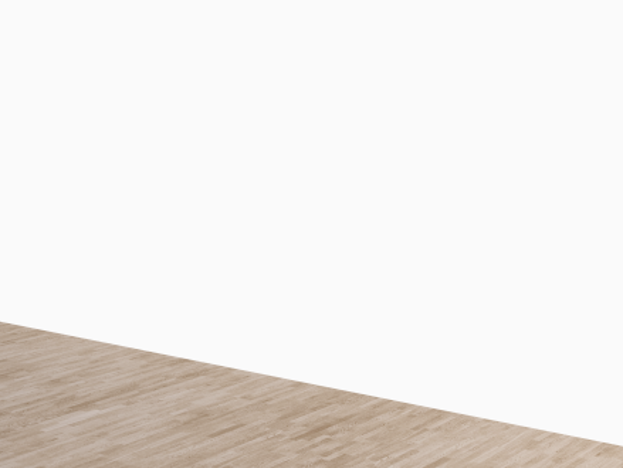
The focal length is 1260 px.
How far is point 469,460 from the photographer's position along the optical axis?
421 centimetres

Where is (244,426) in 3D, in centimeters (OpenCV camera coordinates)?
(-24, 69, 455)

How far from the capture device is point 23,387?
16.4 ft

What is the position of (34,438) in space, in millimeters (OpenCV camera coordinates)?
(-950, 706, 4370)

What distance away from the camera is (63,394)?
492cm

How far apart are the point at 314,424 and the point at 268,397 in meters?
0.39

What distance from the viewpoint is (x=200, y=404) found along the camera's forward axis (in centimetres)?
481

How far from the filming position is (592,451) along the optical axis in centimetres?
431

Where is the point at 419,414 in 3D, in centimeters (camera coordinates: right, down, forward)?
(41, 68, 473)

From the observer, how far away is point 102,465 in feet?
13.5

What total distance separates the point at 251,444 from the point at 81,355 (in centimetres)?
146

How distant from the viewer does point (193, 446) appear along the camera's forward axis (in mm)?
4316

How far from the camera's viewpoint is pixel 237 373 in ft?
17.3

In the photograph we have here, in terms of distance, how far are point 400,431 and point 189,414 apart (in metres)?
0.79

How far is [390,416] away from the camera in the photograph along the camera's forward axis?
15.4 ft
